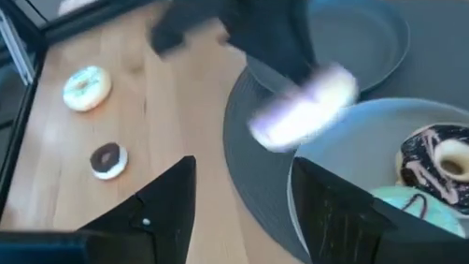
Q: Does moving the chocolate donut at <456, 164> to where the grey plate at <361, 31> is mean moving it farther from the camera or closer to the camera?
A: farther
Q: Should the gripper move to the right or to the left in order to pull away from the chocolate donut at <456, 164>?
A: left
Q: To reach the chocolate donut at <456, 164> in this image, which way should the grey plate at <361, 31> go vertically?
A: down
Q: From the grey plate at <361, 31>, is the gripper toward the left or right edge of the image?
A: left
